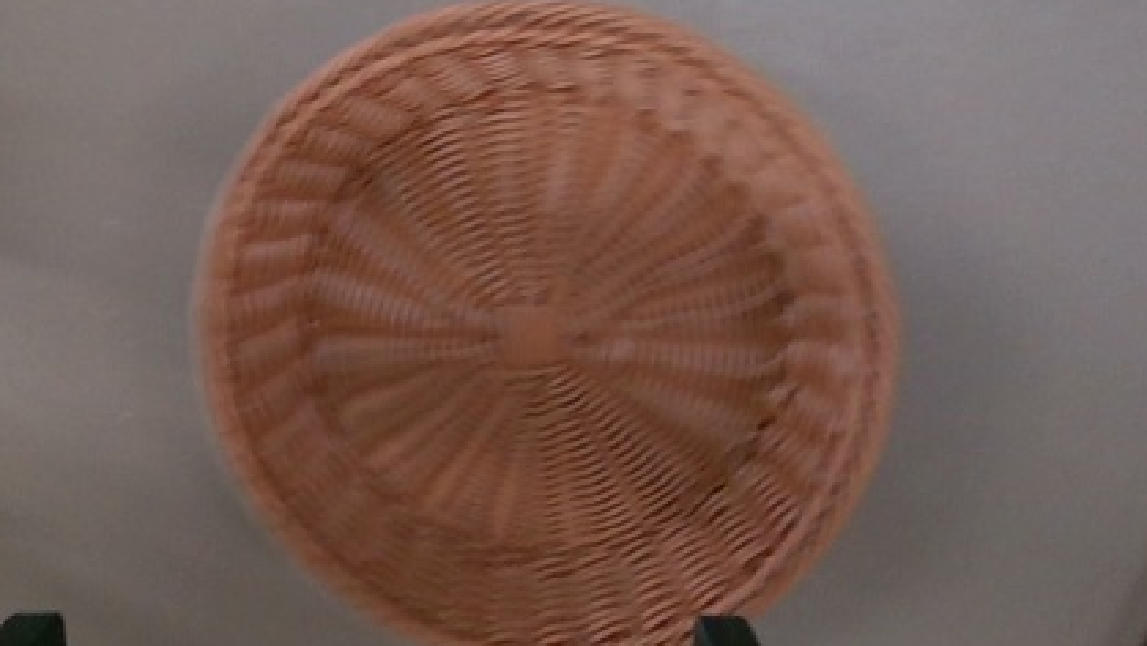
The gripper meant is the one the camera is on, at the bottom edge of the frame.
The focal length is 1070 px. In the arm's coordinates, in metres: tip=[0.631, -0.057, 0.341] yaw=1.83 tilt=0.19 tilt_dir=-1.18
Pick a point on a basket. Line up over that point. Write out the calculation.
Basket: pixel (548, 316)
Where the gripper would land: (571, 271)
Offset right in the picture: about -0.010 m
Offset up in the picture: about -0.020 m
Picture right, in the arm's axes = (cos(yaw), sin(yaw)) = (cos(1.83), sin(1.83)) = (-0.256, 0.967)
Picture up, in the arm's axes = (-sin(yaw), cos(yaw)) = (-0.967, -0.256)
Move = offset right * picture right + offset up * picture up = -0.010 * (-0.256, 0.967) + (-0.020) * (-0.967, -0.256) = (0.022, -0.005) m
Target = tip + move = (0.631, -0.057) + (0.022, -0.005) = (0.653, -0.062) m
Distance to move = sqrt(0.022^2 + (-0.005)^2) = 0.023 m
Lined up before the move (within 0.02 m)? 0.023 >= 0.02, so no
